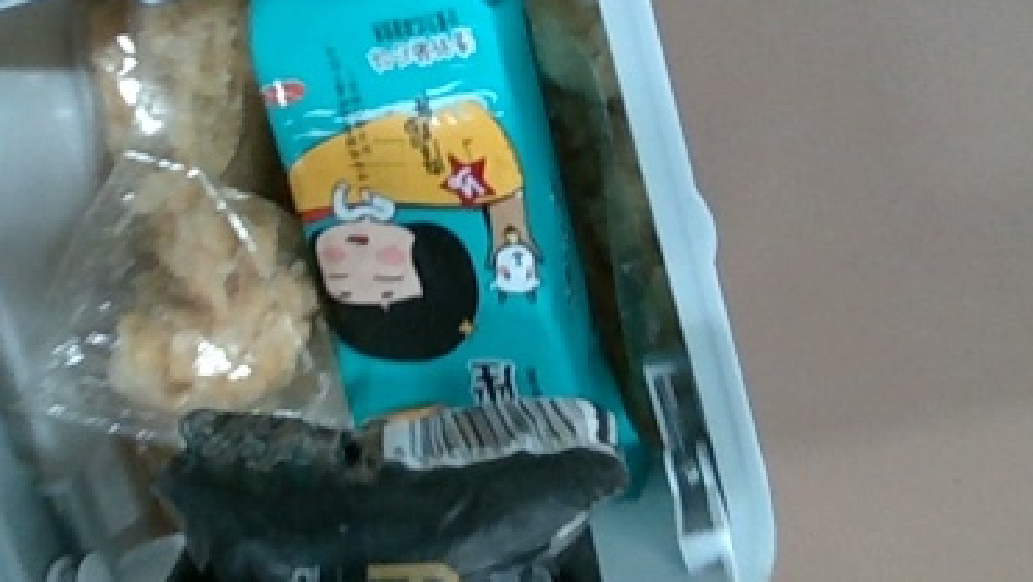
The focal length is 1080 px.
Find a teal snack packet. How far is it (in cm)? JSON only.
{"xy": [388, 15], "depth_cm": 18.5}
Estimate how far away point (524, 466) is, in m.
0.126
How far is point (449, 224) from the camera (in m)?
0.192
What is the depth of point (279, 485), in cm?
12.4
